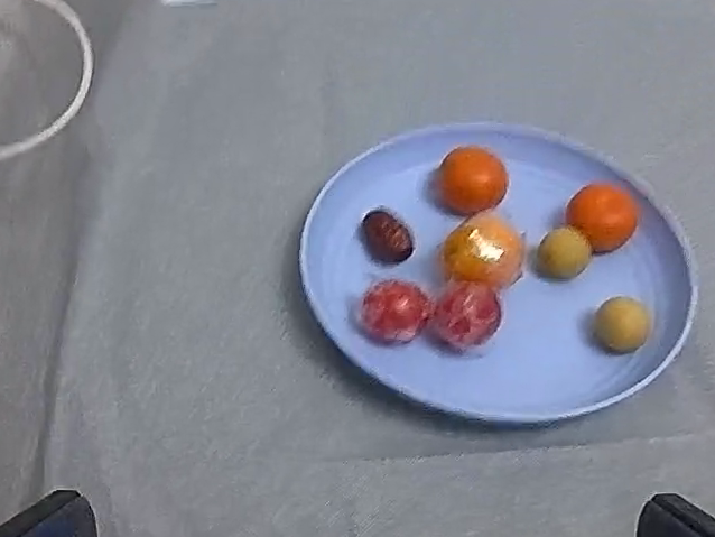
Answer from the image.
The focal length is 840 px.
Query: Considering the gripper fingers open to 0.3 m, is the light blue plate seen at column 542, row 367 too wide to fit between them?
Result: No
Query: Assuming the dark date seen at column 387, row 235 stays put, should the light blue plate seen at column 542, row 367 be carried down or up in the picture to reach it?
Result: Up
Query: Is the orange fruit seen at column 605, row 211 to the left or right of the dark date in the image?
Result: Right
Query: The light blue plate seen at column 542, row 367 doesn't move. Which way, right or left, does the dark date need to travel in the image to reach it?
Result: Right
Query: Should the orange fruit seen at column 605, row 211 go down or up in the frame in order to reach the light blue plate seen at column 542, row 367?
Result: Down
